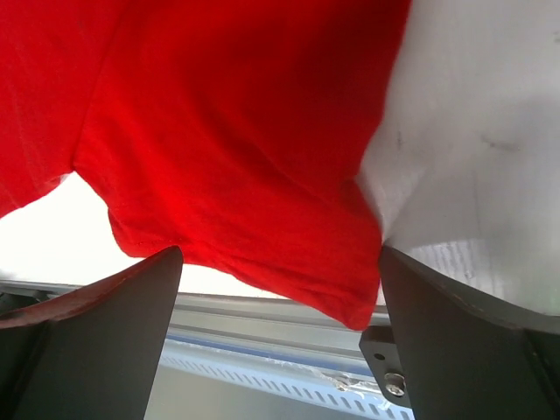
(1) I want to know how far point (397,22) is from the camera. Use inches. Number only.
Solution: 3.5
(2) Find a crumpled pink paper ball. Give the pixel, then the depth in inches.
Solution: Crumpled pink paper ball not found
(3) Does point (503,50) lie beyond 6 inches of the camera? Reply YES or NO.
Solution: NO
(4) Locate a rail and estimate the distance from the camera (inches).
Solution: (262,319), 8.9 inches
